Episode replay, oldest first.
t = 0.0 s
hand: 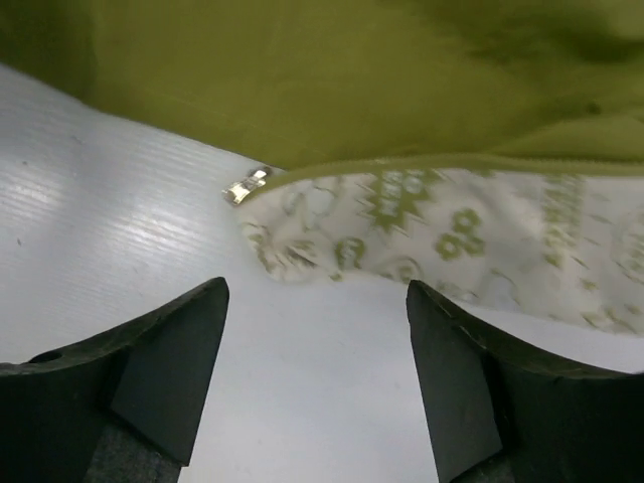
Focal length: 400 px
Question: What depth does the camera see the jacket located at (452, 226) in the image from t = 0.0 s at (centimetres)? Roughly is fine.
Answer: 25 cm

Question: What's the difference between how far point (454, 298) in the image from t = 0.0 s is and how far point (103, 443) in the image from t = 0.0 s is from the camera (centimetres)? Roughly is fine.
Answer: 20 cm

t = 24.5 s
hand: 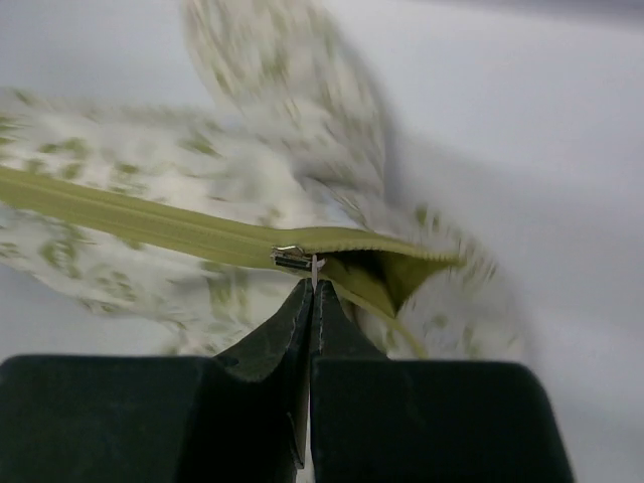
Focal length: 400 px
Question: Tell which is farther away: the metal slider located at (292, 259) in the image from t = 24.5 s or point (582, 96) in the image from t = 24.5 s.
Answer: point (582, 96) in the image from t = 24.5 s

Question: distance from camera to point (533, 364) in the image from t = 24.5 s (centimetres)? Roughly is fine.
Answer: 32 cm

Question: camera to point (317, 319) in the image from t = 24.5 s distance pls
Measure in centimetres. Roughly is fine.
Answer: 10 cm

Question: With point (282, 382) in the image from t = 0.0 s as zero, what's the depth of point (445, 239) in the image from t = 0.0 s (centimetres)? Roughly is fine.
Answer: -5 cm

